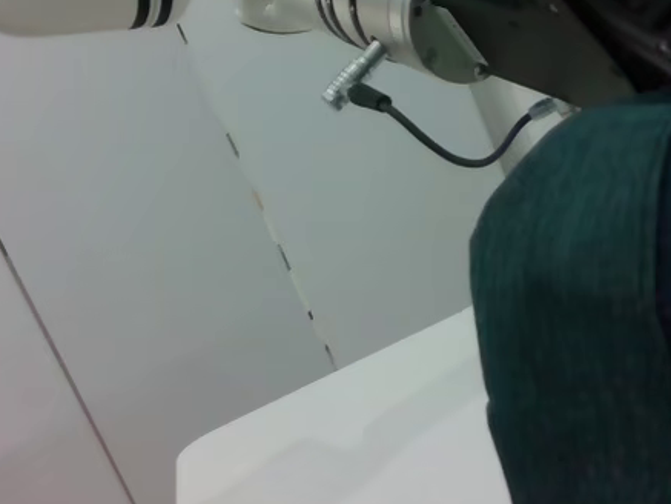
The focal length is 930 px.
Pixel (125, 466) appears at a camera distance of 1.45 m.
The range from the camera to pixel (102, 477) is 1.45 m.
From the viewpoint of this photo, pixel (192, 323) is 1.44 m away.
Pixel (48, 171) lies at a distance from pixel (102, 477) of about 0.47 m.
